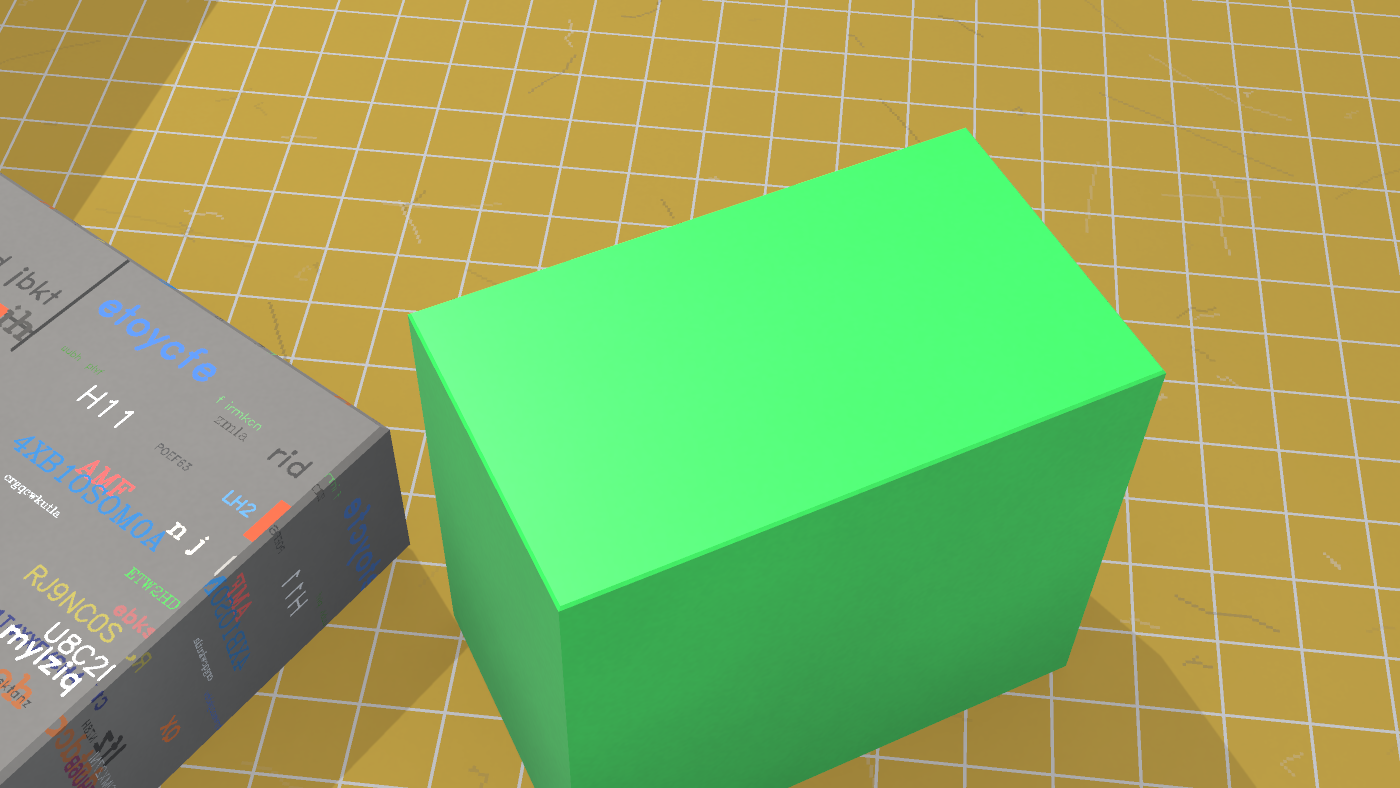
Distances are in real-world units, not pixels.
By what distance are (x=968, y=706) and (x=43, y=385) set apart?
12.4 centimetres

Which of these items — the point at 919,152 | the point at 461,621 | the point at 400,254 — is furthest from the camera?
the point at 400,254

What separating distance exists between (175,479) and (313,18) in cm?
12.1

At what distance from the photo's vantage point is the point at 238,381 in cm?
23.6

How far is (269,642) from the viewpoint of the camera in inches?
9.24

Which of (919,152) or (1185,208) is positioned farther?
(1185,208)

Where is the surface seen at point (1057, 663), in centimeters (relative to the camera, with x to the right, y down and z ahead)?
(4.6, 3.5, 24.2)

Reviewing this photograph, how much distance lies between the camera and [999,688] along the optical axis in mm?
239

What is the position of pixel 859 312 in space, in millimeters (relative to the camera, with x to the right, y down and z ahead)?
(17, -9, 200)

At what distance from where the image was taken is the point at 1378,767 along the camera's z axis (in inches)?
9.29

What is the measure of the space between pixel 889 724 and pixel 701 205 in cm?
9.8

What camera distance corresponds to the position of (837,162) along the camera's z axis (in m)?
0.302

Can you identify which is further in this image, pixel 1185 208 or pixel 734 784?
pixel 1185 208

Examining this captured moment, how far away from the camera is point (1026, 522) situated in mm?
208

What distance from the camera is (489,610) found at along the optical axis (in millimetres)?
216

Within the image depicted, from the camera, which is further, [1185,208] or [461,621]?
[1185,208]

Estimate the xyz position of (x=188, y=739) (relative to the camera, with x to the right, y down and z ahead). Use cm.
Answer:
(-6.3, 4.3, 23.0)

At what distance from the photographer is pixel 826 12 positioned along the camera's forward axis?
0.325 m

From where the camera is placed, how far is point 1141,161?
0.996 feet

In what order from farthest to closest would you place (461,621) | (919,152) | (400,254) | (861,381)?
(400,254), (461,621), (919,152), (861,381)

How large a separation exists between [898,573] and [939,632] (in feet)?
0.063

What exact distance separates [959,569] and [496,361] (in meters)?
0.057
